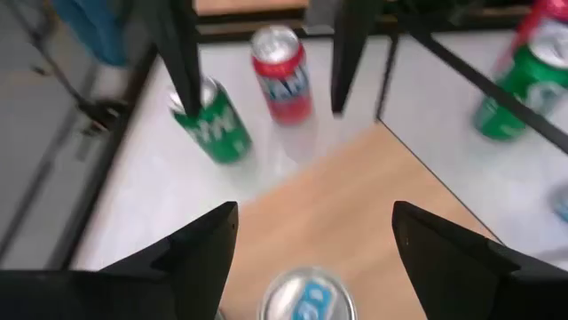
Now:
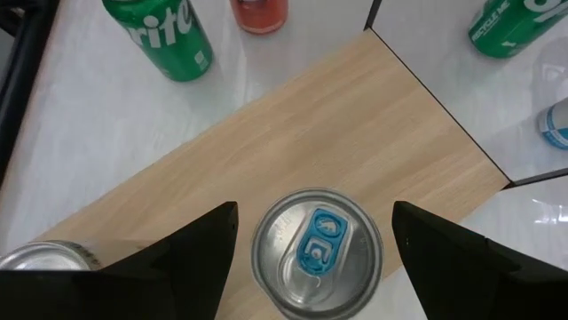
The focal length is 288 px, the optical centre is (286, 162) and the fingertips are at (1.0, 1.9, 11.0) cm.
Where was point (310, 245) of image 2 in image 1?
[302, 308]
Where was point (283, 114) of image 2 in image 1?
[305, 194]
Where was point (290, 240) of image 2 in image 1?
[288, 303]
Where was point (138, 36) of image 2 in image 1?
[194, 135]
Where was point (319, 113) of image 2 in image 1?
[336, 194]
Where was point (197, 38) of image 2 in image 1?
[238, 133]
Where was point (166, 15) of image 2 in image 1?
[215, 121]
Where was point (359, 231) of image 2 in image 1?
[340, 299]
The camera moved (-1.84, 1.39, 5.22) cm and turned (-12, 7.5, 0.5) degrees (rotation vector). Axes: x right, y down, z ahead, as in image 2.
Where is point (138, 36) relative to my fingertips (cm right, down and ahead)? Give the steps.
Match in image 1: (194, 135)
Lens distortion: small
Without the rotation = (194, 135) rotated by (12, -7.5, -0.5) degrees = (144, 70)
Shift in y = 70 - 36 = 34 px
Pixels from centre = 70 - 162 = -92 px
Depth = (focal length * move down - pixels from centre * move ahead) / shift = (288 * 1.39 - (-92) * 5.22) / 34 = (400.32 - (-480.24)) / 34 = 880.56 / 34 = 25.9 cm
Right of the camera ≈ -13.5 cm
Down from the camera ≈ -11.5 cm
Offset = (right, down, depth) - fingertips = (-13.5, -11.5, 25.9) - (1.0, 1.9, 11.0) = (-14.5, -13.4, 14.9) cm
Between the fingers? no
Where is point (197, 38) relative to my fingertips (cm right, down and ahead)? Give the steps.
Match in image 1: (238, 133)
Lens distortion: small
Without the rotation = (238, 133) rotated by (12, -7.5, -0.5) degrees = (194, 68)
Shift in y = 68 - 38 = 30 px
Pixels from centre = 68 - 162 = -94 px
Depth = (focal length * move down - pixels from centre * move ahead) / shift = (288 * 1.39 - (-94) * 5.22) / 30 = (400.32 - (-490.68)) / 30 = 891 / 30 = 29.7 cm
Right of the camera ≈ -9.3 cm
Down from the camera ≈ -12.9 cm
Offset = (right, down, depth) - fingertips = (-9.3, -12.9, 29.7) - (1.0, 1.9, 11.0) = (-10.3, -14.8, 18.7) cm
Between the fingers? no
